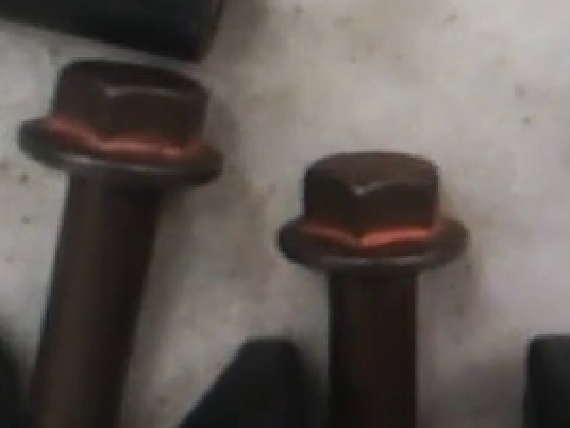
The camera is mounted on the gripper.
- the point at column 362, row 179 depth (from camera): 106 millimetres
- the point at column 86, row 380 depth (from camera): 114 millimetres
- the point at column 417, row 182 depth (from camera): 106 millimetres
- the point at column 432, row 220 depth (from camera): 107 millimetres
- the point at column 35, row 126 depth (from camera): 108 millimetres
